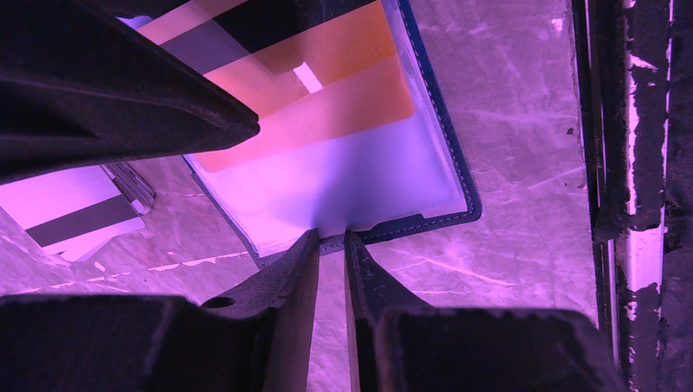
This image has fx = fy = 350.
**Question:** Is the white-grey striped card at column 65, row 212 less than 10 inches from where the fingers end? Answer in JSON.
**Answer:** {"estimate": true}

